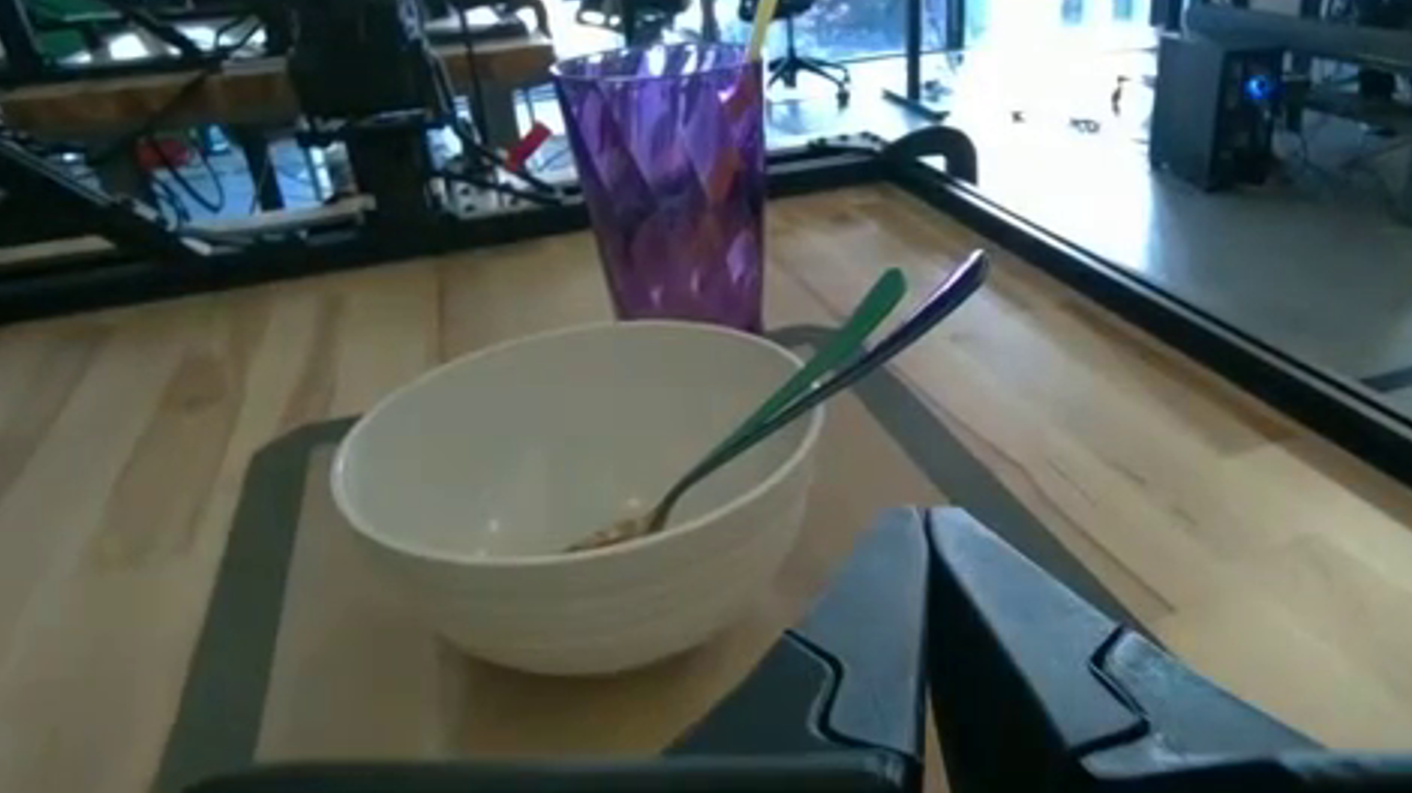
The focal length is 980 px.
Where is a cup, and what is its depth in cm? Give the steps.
Position in the image: (662, 103)
Opposite edges: (584, 189), (764, 189)
Size in pixels = 764 - 584 = 180 px
Real size ~ 7.6 cm
Distance from the camera = focal length * real size / size in pixels = 980 * 7.6 / 180 = 41.4 cm
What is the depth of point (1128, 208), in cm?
324.0
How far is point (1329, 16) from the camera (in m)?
3.365
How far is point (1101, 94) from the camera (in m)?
4.245
